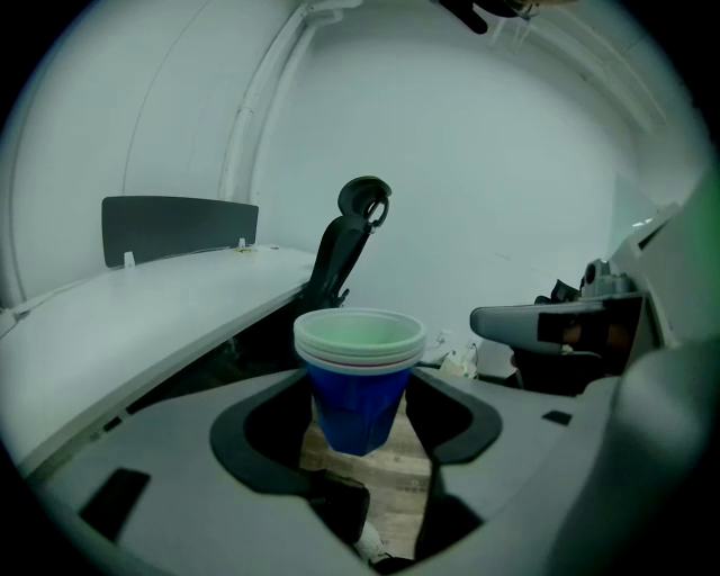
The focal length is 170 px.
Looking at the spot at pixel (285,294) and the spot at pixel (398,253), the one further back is the spot at pixel (398,253).
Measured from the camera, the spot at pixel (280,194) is 1030 millimetres away.
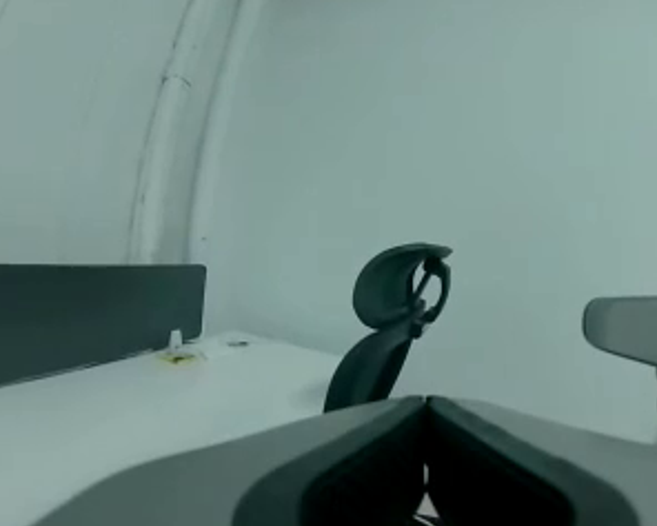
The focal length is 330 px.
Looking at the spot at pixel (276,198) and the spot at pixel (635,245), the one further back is the spot at pixel (276,198).
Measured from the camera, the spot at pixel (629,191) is 787 millimetres away.
